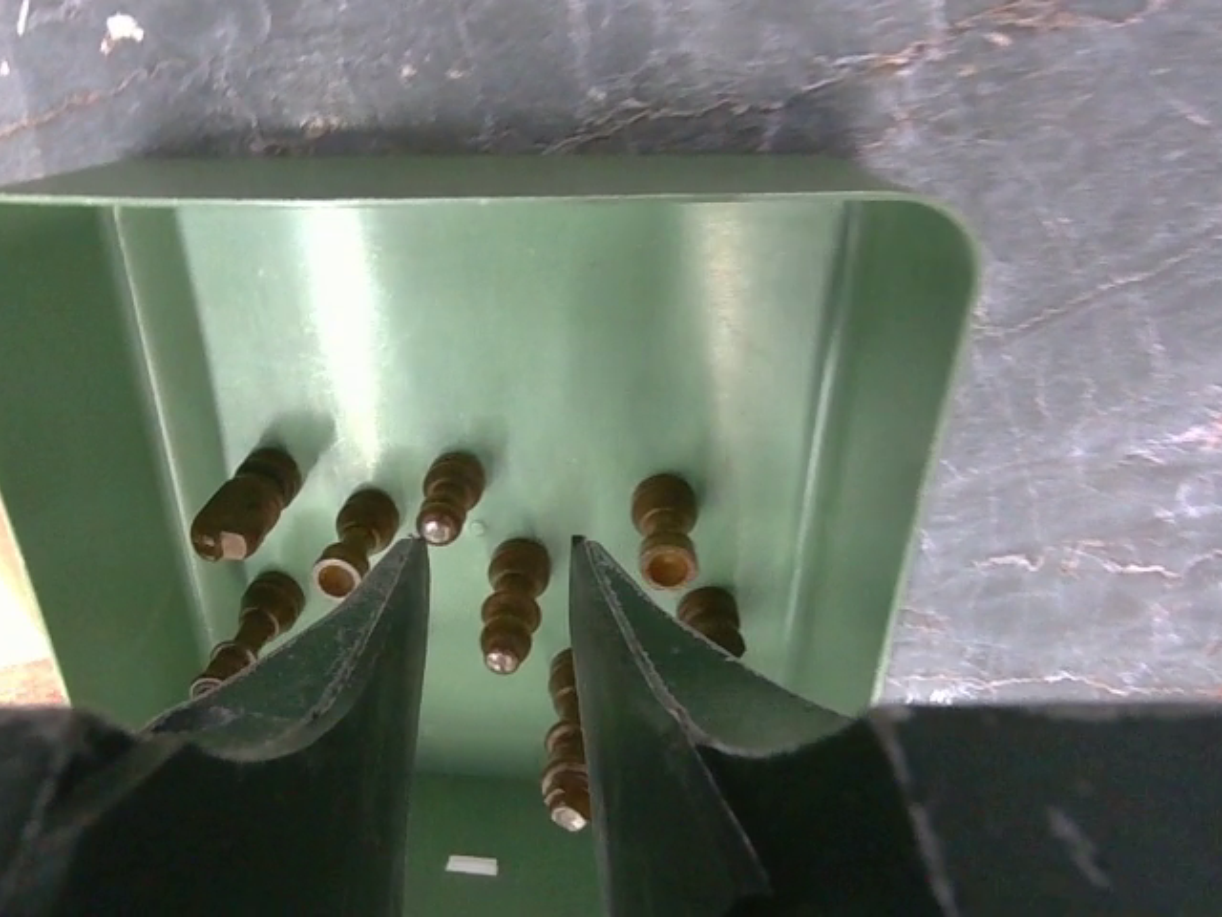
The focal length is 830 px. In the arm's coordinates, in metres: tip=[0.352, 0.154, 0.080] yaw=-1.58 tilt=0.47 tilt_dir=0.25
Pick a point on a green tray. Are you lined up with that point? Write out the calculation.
Green tray: at (604, 319)
Going straight down, the gripper lands at: (532, 421)
Gap right in the picture ≈ 0.018 m
Gap up in the picture ≈ 0.026 m
Picture right, in the arm's axes = (cos(yaw), sin(yaw)) = (cos(-1.58), sin(-1.58)) = (-0.009, -1.000)
Picture up, in the arm's axes = (-sin(yaw), cos(yaw)) = (1.000, -0.009)
Move = gap right · picture right + gap up · picture up = 0.018 · (-0.009, -1.000) + 0.026 · (1.000, -0.009) = (0.026, -0.018) m
Target = tip + move = (0.352, 0.154) + (0.026, -0.018) = (0.378, 0.136) m
Distance to move = √(0.026² + (-0.018)²) = 0.032 m
Lined up (within 0.02 m)? 0.032 ≥ 0.02, so no
